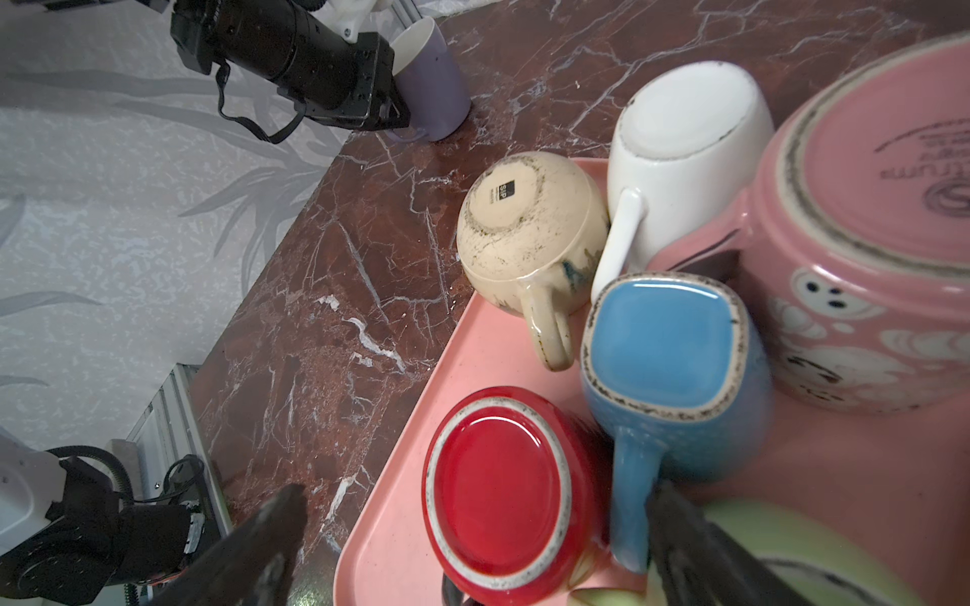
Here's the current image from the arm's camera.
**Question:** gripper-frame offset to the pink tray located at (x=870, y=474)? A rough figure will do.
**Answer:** Right by 178 millimetres, down by 43 millimetres and forward by 40 millimetres

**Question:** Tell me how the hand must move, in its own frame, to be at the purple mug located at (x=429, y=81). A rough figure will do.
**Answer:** Left by 41 millimetres, up by 125 millimetres and forward by 373 millimetres

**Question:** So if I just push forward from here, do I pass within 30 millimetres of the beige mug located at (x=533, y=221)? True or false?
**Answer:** False

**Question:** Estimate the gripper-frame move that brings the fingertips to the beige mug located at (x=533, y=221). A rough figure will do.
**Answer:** Right by 36 millimetres, up by 41 millimetres and forward by 127 millimetres

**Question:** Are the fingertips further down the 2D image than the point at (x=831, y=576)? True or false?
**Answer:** False

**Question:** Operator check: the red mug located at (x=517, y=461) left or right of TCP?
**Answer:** Right

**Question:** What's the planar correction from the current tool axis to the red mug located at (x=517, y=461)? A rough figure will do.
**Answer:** Right by 21 millimetres and down by 36 millimetres

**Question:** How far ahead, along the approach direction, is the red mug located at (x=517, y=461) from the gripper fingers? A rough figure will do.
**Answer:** Approx. 42 millimetres

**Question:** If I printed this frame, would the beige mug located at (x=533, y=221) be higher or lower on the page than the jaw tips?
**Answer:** Higher

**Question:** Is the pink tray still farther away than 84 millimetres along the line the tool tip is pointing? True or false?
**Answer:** False

